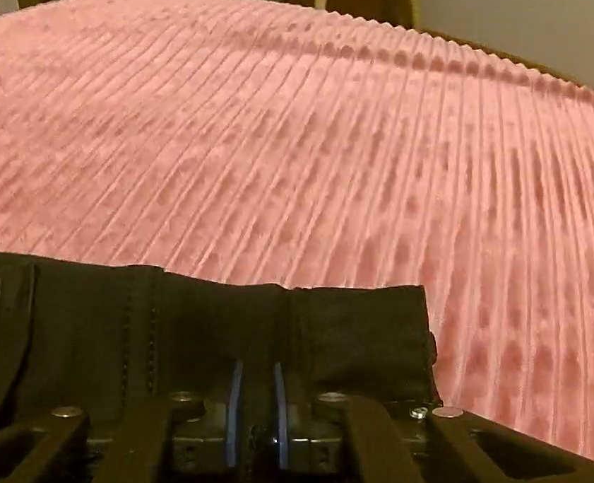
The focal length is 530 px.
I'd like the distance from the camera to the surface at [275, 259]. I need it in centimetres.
20.5
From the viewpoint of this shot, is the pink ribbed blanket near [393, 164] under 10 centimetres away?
nope
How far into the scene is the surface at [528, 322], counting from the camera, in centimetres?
18.4
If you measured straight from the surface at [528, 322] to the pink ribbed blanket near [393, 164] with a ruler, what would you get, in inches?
4.1
